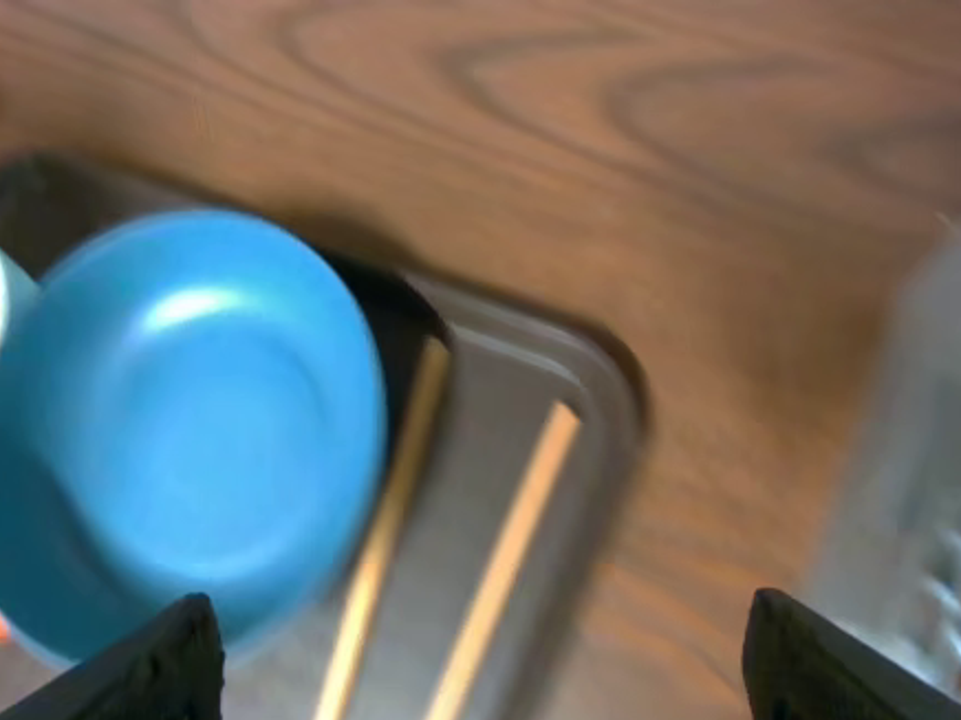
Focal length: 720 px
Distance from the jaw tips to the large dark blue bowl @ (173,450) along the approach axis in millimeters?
238 millimeters
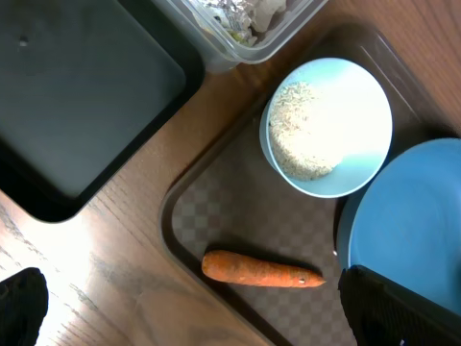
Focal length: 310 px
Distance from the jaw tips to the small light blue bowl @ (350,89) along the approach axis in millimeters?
222 millimeters
